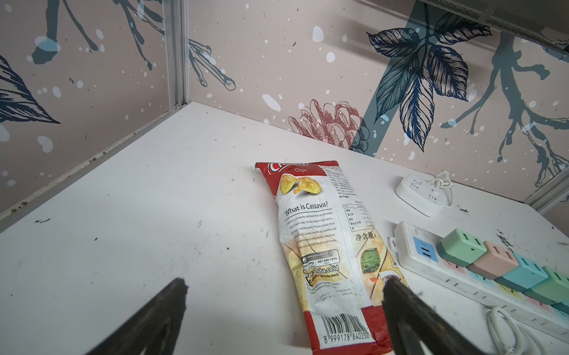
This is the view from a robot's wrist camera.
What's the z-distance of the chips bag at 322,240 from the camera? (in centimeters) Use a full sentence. In this image, the depth of the chips bag at 322,240 is roughly 27.2 centimeters.
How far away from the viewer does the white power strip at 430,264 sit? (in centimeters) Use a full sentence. The white power strip at 430,264 is at a depth of 30.3 centimeters.
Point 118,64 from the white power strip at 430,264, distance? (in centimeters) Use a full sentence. The vector from point 118,64 to the white power strip at 430,264 has a length of 65.0 centimeters.
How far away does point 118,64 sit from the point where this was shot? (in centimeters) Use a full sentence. In camera coordinates, point 118,64 has a depth of 39.6 centimeters.
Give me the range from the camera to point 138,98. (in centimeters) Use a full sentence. From where the picture was taken, point 138,98 is about 47.0 centimeters away.
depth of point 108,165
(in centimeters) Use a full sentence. The distance from the camera to point 108,165 comes out to 32.5 centimeters.
